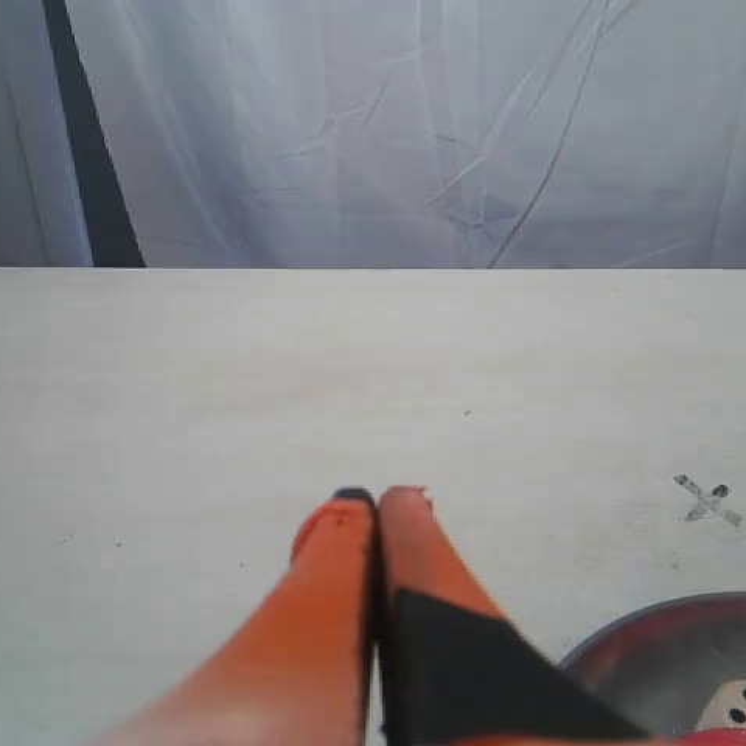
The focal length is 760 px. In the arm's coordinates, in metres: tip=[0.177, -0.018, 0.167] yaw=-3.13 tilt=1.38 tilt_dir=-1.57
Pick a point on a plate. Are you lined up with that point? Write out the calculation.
Plate: at (653, 630)
Spot straight below the gripper: below the picture
Gap right in the picture ~ 0.119 m
Gap up in the picture ~ 0.128 m
Picture right, in the arm's axes = (cos(yaw), sin(yaw)) = (cos(-3.13), sin(-3.13)) = (-1.000, -0.012)
Picture up, in the arm's axes = (-sin(yaw), cos(yaw)) = (0.012, -1.000)
Move = gap right * picture right + gap up * picture up = 0.119 * (-1.000, -0.012) + 0.128 * (0.012, -1.000) = (-0.117, -0.129) m
Target = tip + move = (0.177, -0.018) + (-0.117, -0.129) = (0.060, -0.147) m
Distance to move = sqrt((-0.117)**2 + (-0.129)**2) = 0.174 m
Lined up (within 0.02 m)? 0.174 >= 0.02, so no
